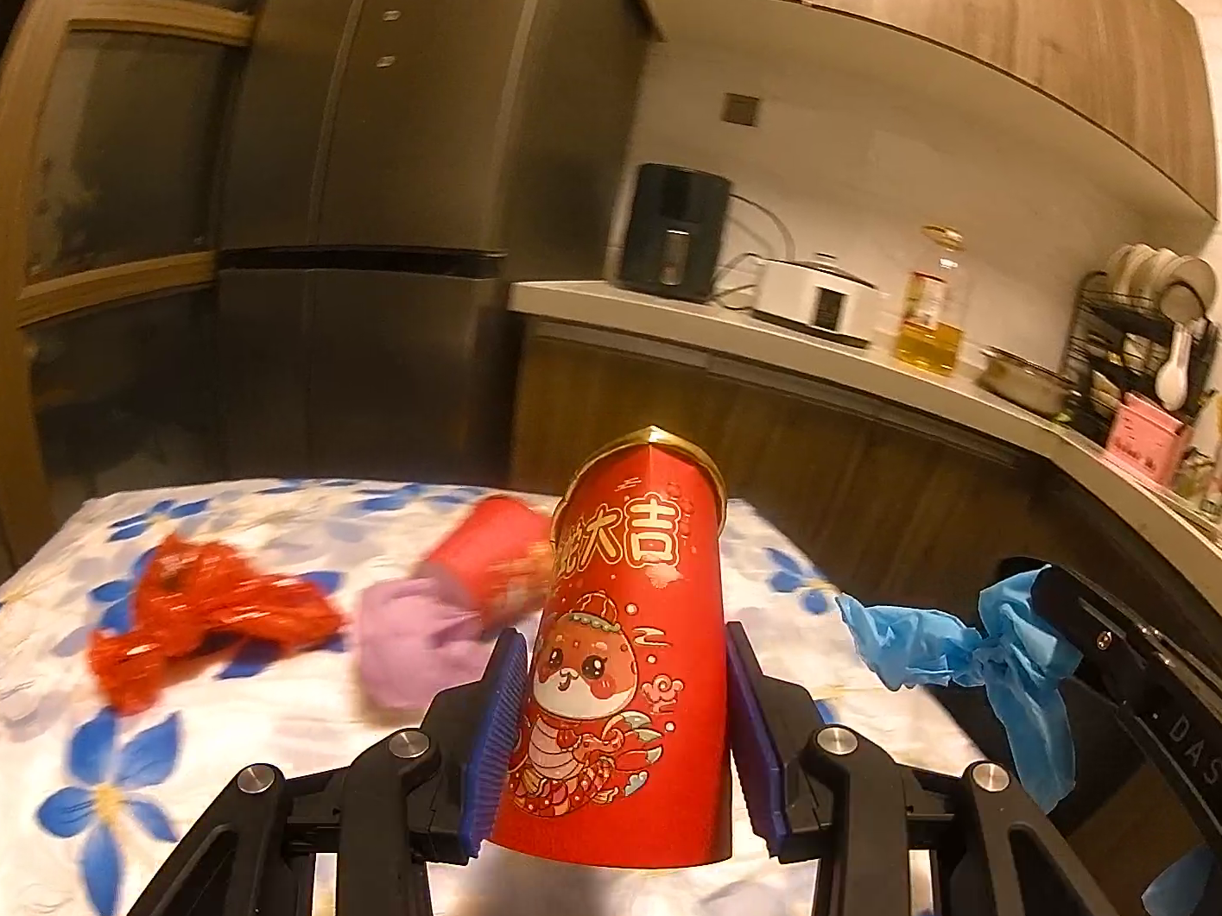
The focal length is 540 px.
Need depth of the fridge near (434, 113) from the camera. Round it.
61 cm

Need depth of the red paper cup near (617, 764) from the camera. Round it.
8 cm

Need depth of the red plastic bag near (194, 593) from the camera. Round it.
20 cm

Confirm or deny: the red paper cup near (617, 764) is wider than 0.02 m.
yep

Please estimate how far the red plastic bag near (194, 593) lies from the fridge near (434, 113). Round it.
77 cm

